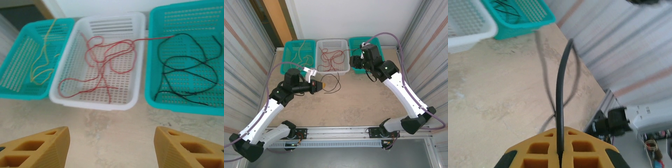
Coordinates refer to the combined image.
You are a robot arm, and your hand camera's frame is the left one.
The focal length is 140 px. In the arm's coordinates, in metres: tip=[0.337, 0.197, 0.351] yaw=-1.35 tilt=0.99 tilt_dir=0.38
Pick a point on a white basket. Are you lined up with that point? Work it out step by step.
White basket: pixel (138, 87)
Spot straight below the gripper: (142, 153)
Gap right in the image ≈ 0.012 m, after correcting for the viewing angle (in raw pixels, the point is left of the landing spot)
Gap up in the image ≈ 0.144 m
Image right, in the arm's axes = (cos(yaw), sin(yaw)) = (cos(-1.35), sin(-1.35)) = (0.219, -0.976)
Image up, in the arm's axes = (-sin(yaw), cos(yaw)) = (0.976, 0.219)
Move = gap right × image right + gap up × image up = 0.012 × (0.219, -0.976) + 0.144 × (0.976, 0.219) = (0.143, 0.020) m
Target = tip + move = (0.337, 0.197) + (0.143, 0.020) = (0.480, 0.217) m
Length of the move = √(0.143² + 0.020²) = 0.144 m
Lined up (within 0.02 m)? 0.144 ≥ 0.02, so no
